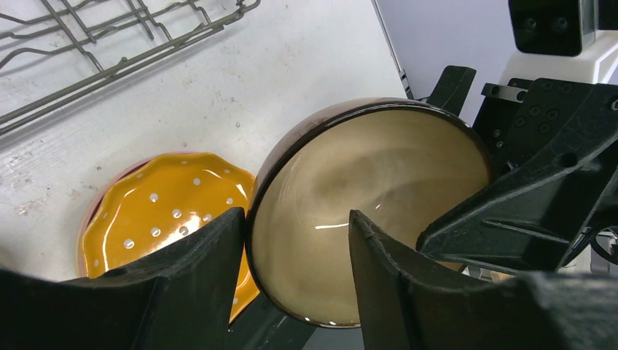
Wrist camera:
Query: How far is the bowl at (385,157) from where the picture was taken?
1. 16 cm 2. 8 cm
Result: 1
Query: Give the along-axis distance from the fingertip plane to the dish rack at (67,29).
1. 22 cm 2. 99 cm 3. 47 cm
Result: 1
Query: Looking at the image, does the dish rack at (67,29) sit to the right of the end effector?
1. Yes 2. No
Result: 2
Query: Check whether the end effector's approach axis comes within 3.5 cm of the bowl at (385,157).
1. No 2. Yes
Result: 1
